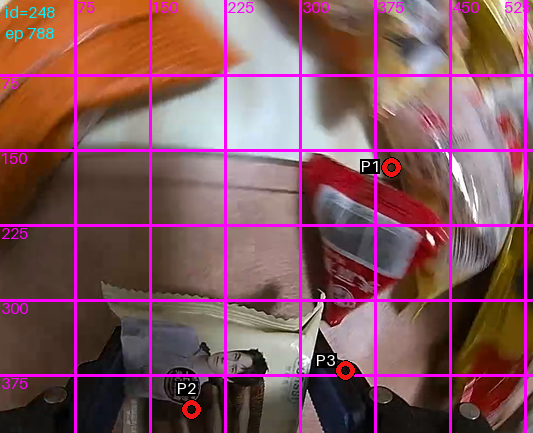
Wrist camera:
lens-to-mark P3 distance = 8.2 centimeters
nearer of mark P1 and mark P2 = mark P2
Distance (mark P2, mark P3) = 4.6 centimeters
